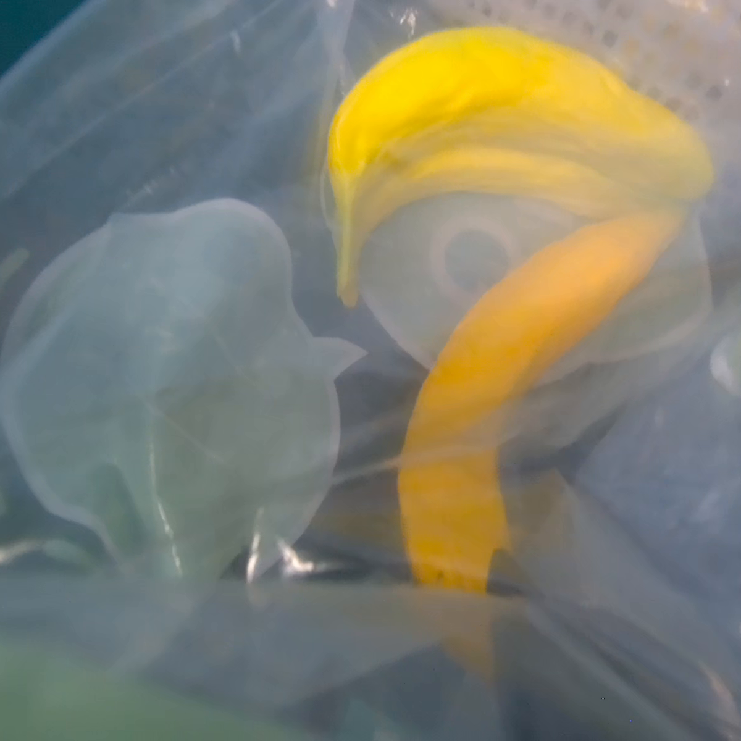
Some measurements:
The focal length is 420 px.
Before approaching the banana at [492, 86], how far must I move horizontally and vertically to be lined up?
About 50 mm to the right and 103 mm up.
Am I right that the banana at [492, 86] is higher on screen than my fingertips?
Yes.
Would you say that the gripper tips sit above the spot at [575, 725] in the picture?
Yes.
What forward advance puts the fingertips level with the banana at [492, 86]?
I'd say 129 mm.
